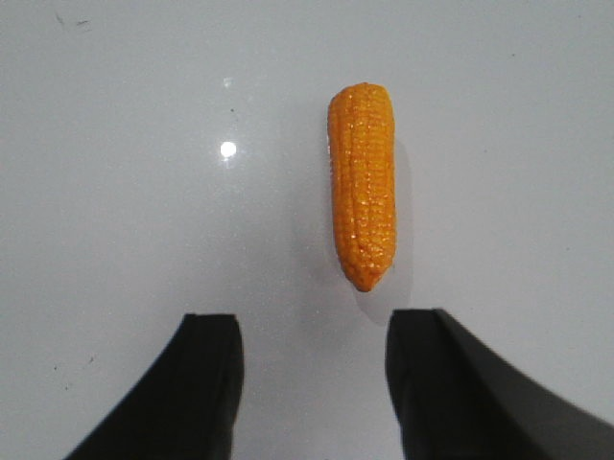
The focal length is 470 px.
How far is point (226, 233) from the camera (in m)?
0.322
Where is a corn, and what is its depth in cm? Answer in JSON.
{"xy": [361, 120], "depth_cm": 29.3}
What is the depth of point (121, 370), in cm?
29.6
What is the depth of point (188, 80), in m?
0.370
